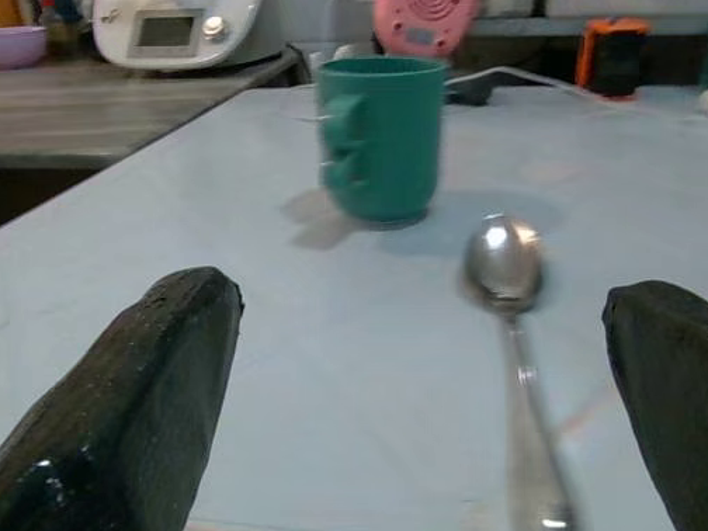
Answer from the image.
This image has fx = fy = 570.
more distant of pixel <257, 233> / the spoon seen at <519, 361> - pixel <257, 233>
pixel <370, 162> depth value - 32.0 cm
pixel <173, 446> distance to camera - 7.2 cm
pixel <495, 104> distance to camera - 67.3 cm
depth order pixel <80, 382> vs pixel <37, 370> - farther - pixel <37, 370>
depth to pixel <521, 429> - 19.5 cm
